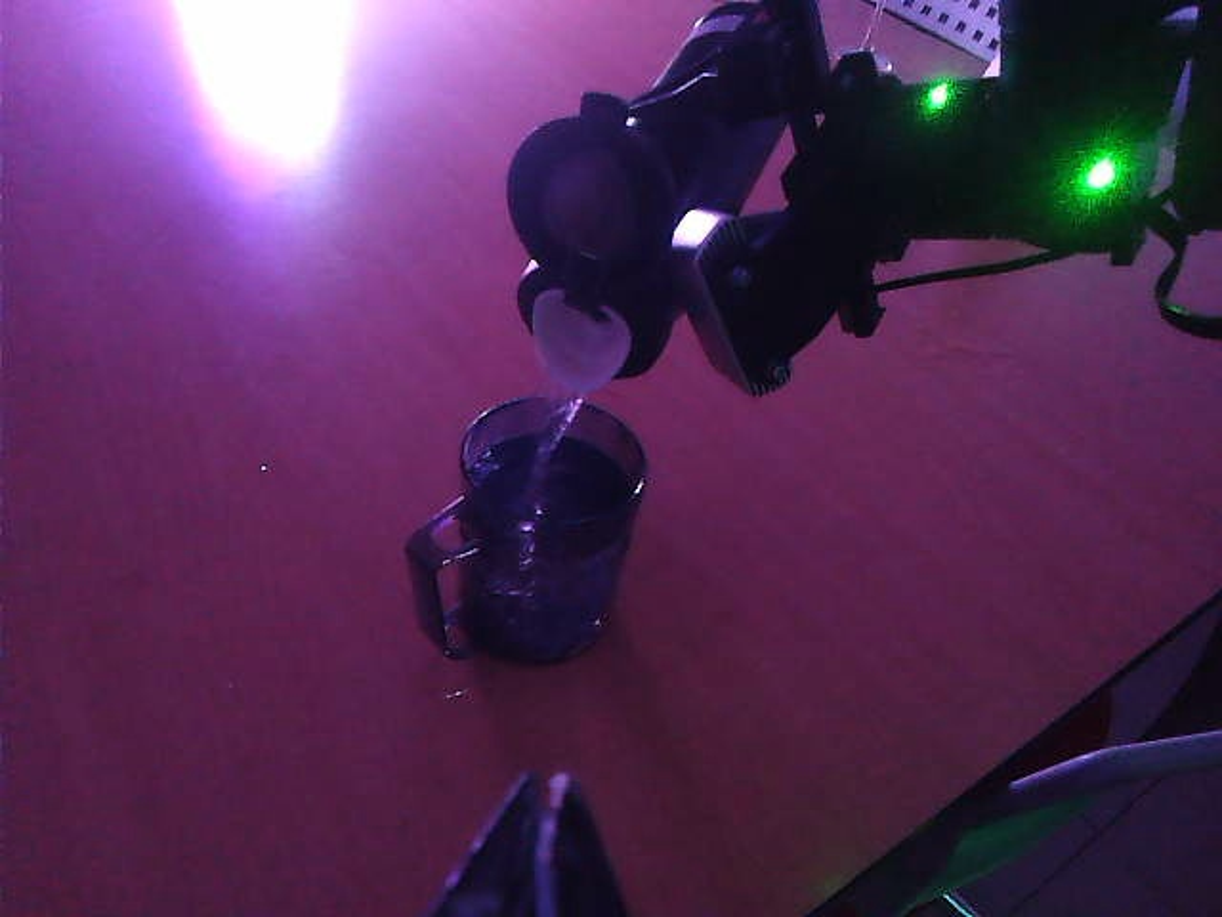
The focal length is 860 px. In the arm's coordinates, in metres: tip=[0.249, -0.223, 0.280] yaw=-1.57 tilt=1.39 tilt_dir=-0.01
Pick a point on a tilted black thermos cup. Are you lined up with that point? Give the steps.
Tilted black thermos cup: pixel (648, 182)
Spot straight below the gripper: below the picture
Offset right in the picture ≈ 0.015 m
Offset up in the picture ≈ 0.235 m
Picture right, in the arm's axes = (cos(yaw), sin(yaw)) = (cos(-1.57), sin(-1.57)) = (0.001, -1.000)
Picture up, in the arm's axes = (-sin(yaw), cos(yaw)) = (1.000, 0.001)
Move = offset right × picture right + offset up × picture up = 0.015 × (0.001, -1.000) + 0.235 × (1.000, 0.001) = (0.235, -0.015) m
New position = tip + move = (0.249, -0.223) + (0.235, -0.015) = (0.484, -0.238) m
Length of the move = √(0.235² + (-0.015)²) = 0.235 m
Lined up (within 0.02 m)? 0.235 ≥ 0.02, so no
